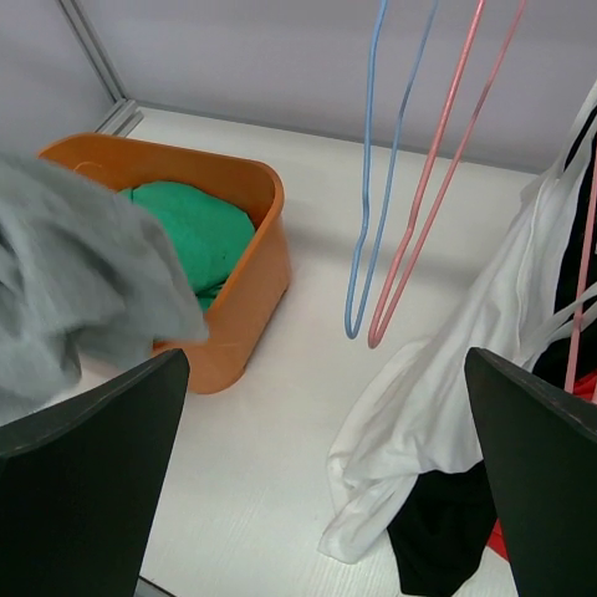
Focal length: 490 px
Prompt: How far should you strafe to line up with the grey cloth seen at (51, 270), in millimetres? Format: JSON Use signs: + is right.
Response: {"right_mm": -148}

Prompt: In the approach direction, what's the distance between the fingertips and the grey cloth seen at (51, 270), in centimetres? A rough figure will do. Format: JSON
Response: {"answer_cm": 10}

